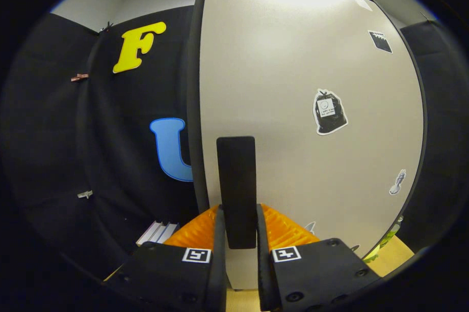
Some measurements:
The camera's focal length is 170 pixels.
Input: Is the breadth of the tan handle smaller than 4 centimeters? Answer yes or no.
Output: can't see any tan handle
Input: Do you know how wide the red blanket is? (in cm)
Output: no red blanket visible
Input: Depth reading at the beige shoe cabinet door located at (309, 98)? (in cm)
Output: about 15.4 centimeters
